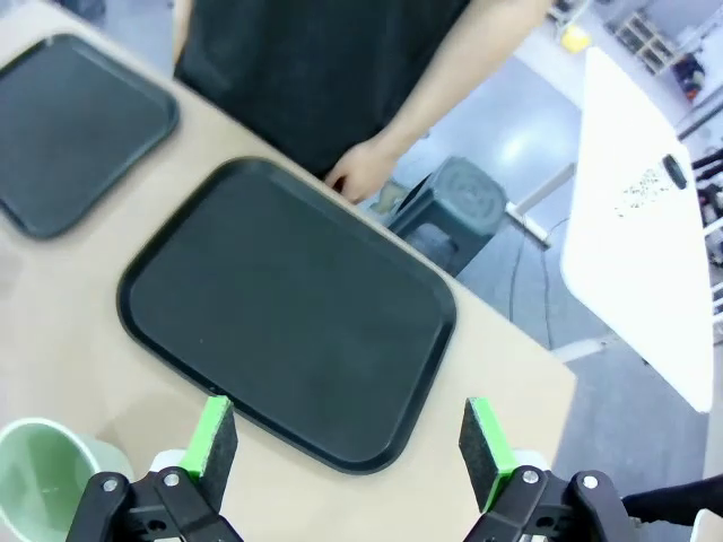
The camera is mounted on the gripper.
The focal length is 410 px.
In this photo, of the surface at <563, 212> and the surface at <212, 102>, the one closer to the camera is the surface at <212, 102>.
From the camera's viewpoint, the closer of the surface at <157, 247> and the surface at <515, 198> is the surface at <157, 247>.
The 3D distance between the surface at <416, 203> and the surface at <546, 171> comes to 1.3m.
The camera is separated from the surface at <445, 128> by 1.9m.
The distance between the lens and the surface at <416, 203> is 1.3m.
From the viewpoint of this photo, the surface at <546, 171> is 2.1m away.
